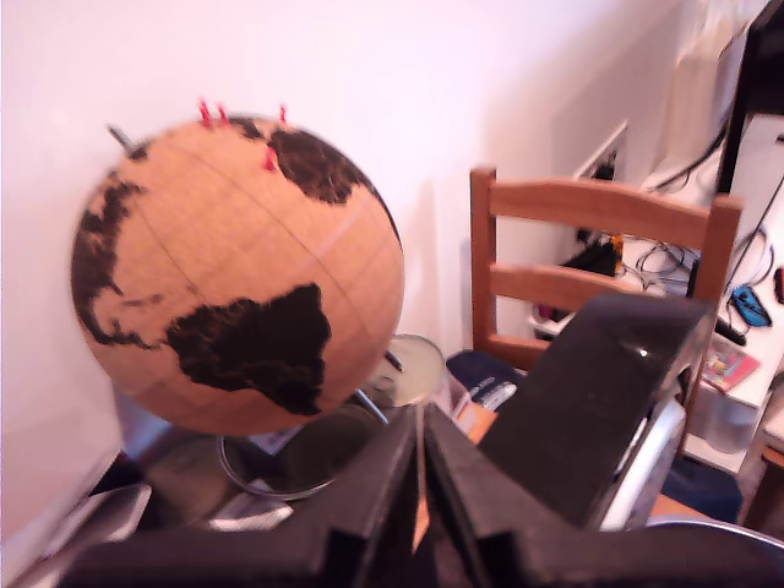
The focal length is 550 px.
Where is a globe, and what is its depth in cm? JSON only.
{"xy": [239, 271], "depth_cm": 31.6}
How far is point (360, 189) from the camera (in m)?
0.37
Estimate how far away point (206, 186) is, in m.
0.32
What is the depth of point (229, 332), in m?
0.32
